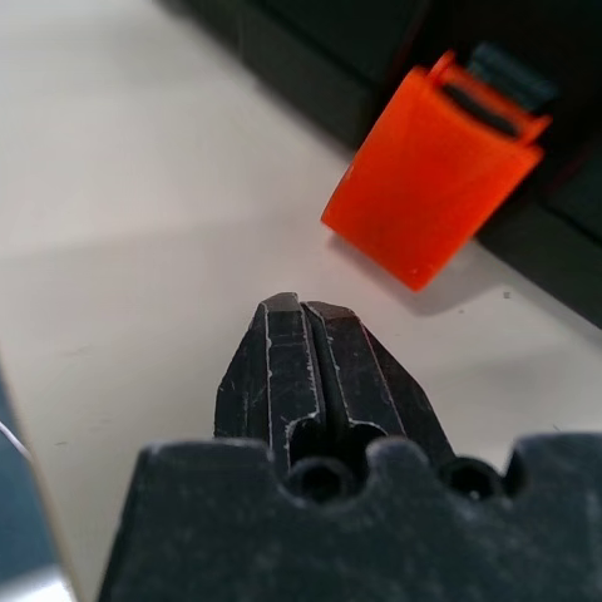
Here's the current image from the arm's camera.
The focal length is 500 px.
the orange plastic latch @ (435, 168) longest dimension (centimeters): 3.9
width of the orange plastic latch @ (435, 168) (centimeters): 2.8
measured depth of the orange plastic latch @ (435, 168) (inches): 3.7
